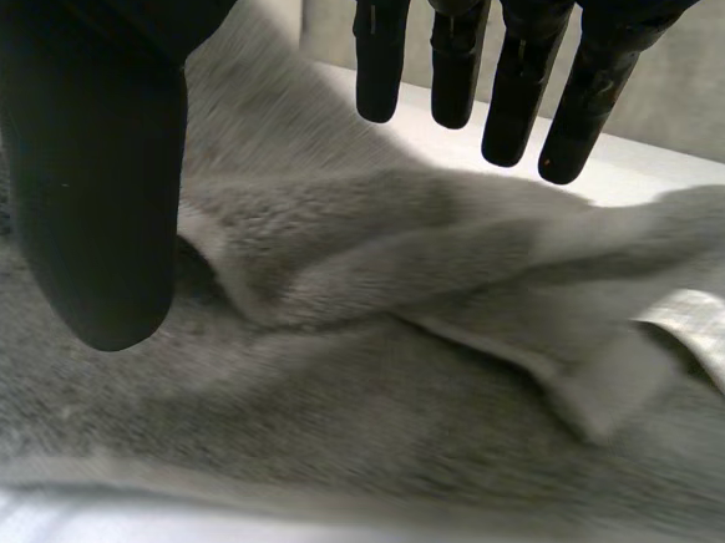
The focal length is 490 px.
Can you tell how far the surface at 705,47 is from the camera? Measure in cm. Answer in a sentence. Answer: Measured from the camera, the surface at 705,47 is 51.0cm away.
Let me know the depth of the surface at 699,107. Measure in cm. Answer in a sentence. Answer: Measured from the camera, the surface at 699,107 is 52.9cm away.
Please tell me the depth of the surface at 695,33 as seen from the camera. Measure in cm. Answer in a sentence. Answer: Relative to the camera, the surface at 695,33 sits at a depth of 51.2cm.
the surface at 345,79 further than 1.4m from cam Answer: No
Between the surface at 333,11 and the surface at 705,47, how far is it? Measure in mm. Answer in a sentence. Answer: The distance from the surface at 705,47 to the surface at 333,11 is 555mm.
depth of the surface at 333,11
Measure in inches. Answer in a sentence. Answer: The range from the camera to the surface at 333,11 is 32.5in.
